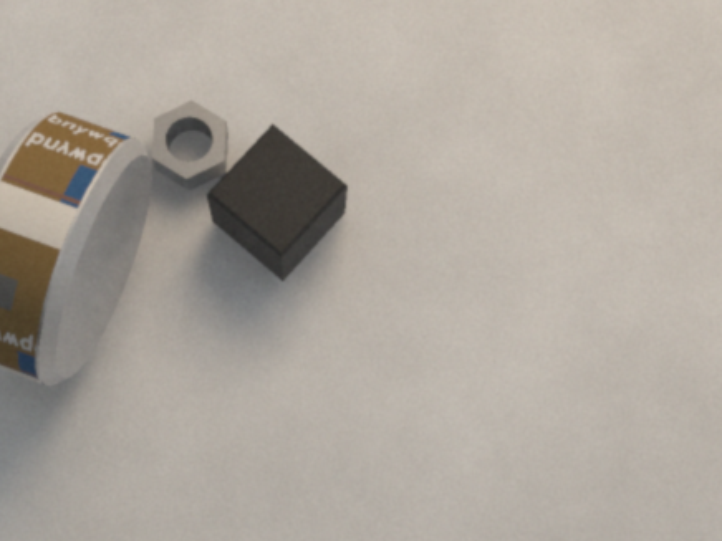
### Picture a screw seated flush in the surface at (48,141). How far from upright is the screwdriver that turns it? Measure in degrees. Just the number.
34

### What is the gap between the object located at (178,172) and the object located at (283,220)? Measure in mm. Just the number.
9

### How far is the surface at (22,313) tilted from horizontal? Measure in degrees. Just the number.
42

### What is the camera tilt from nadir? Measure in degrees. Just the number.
15

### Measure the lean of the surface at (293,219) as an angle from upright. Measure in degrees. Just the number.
90

